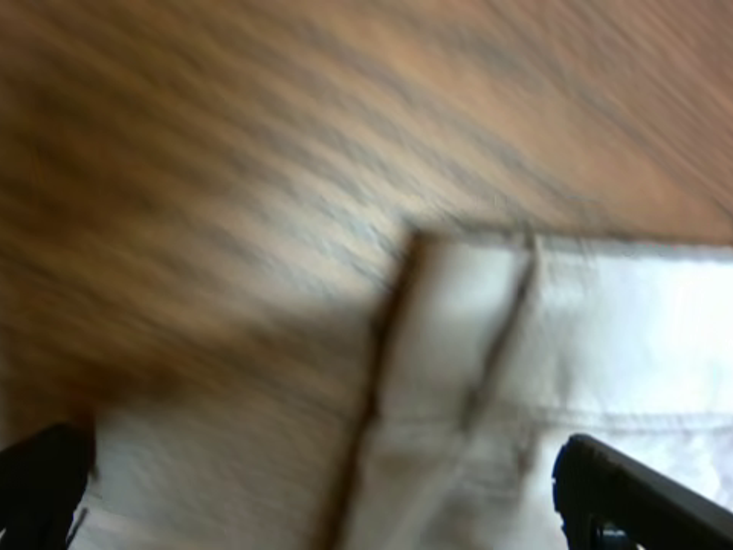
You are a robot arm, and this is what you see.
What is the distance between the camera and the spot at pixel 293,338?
10.3 centimeters.
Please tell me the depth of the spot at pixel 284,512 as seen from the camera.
Roughly 11.1 centimeters.
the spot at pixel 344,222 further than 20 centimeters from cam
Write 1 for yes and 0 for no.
0
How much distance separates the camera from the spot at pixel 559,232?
The camera is 11.7 centimeters from the spot at pixel 559,232.
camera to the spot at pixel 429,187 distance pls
It's about 10.5 centimeters away.
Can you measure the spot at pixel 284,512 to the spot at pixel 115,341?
~5.4 centimeters
